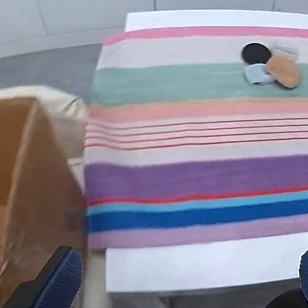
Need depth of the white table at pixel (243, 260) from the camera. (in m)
Approx. 0.339 m.
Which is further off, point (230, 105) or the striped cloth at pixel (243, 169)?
Point (230, 105).
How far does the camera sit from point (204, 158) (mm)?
Approx. 419 mm.
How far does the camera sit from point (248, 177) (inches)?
Approx. 15.7 in.
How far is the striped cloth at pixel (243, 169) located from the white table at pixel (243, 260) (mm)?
Approx. 123 mm.
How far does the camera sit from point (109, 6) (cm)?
Approx. 114.3 cm.
